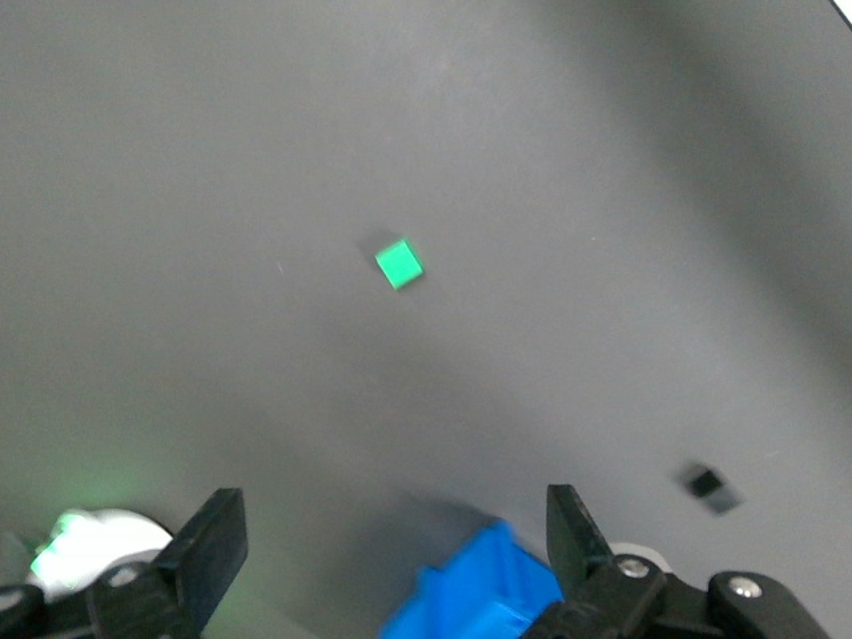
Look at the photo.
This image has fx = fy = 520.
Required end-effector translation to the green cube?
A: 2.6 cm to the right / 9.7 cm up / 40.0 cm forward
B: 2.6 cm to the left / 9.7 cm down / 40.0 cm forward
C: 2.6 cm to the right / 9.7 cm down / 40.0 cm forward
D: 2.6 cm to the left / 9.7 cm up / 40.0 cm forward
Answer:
D: 2.6 cm to the left / 9.7 cm up / 40.0 cm forward
